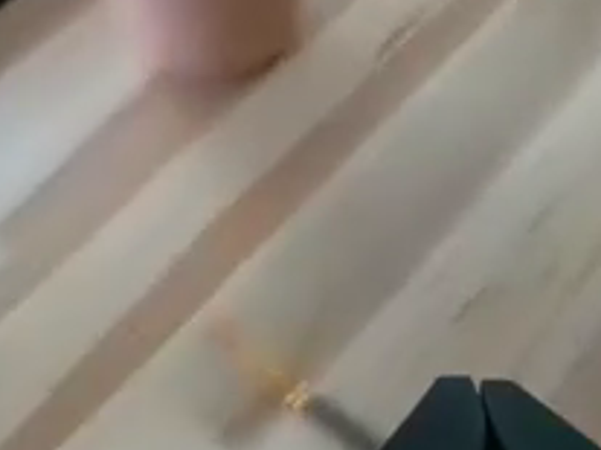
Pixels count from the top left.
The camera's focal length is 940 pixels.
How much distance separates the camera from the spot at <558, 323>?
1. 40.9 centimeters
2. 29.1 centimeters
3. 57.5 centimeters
2.
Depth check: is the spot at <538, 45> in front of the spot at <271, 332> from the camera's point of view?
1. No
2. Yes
1.
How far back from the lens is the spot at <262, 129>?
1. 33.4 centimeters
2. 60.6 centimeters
1.
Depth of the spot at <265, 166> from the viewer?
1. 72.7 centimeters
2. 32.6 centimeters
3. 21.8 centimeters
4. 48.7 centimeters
2.
